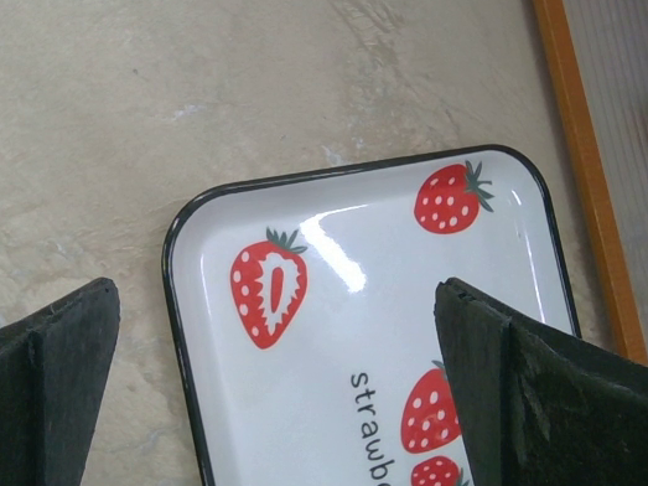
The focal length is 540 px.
(1) If I'm looking through this camera, how far away is the point at x=1, y=190? In inches, please. A rough figure will do. Number only.
Solution: 10
(2) Please report the distance between the lens and the point at x=198, y=165. In inches, please. A rough figure will do. Number only.
Solution: 12
(3) How far away from the viewer does the point at x=312, y=79 sit? In inches, please. A rough figure will do. Number only.
Solution: 13
(4) I want to know how far the point at x=5, y=402 is from the camera. In inches, please. A rough figure will do. Number only.
Solution: 3
(5) What distance separates the point at x=166, y=334 from the camera? In inches, please. A rough figure will do. Number only.
Solution: 11
(6) how far away is the point at x=193, y=294 from the camera in this shot
In inches, please. A rough figure will do. Number only.
Solution: 11
(7) Give the depth of the point at x=208, y=91 relative to the camera. In inches, please. A rough figure will do. Number only.
Solution: 12
